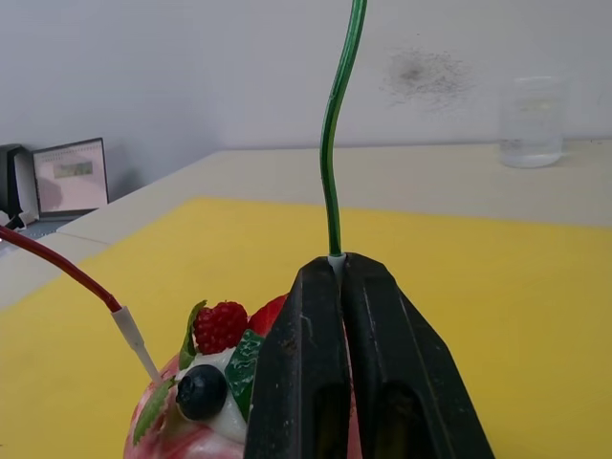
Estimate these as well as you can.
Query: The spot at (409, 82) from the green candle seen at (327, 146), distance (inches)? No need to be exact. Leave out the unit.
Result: 23
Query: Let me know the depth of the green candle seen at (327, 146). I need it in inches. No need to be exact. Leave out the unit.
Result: 3
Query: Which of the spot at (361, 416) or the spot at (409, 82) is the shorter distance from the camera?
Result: spot at (361, 416)
